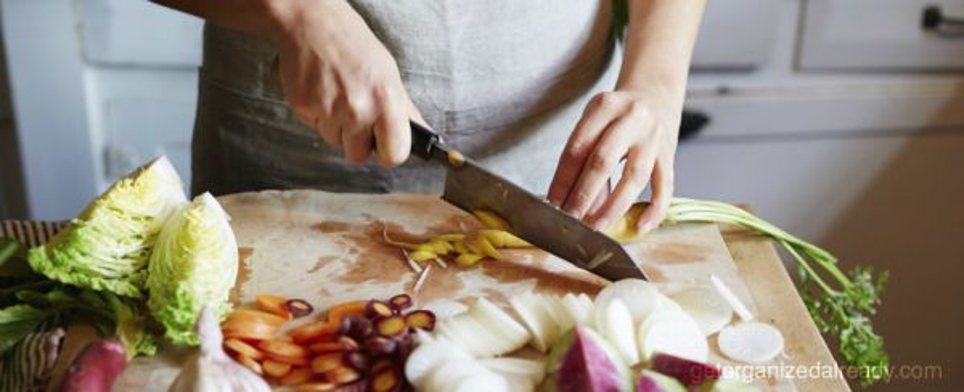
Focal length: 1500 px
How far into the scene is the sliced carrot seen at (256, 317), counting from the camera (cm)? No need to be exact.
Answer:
Approximately 106cm
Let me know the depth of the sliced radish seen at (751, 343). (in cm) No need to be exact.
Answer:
Approximately 107cm
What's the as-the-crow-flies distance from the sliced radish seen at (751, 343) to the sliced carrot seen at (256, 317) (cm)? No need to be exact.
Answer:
Approximately 35cm
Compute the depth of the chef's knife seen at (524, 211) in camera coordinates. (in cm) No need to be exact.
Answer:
Approximately 114cm
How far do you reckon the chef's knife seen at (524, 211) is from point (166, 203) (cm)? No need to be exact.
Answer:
Approximately 27cm
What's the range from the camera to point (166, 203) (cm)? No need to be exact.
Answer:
Approximately 111cm
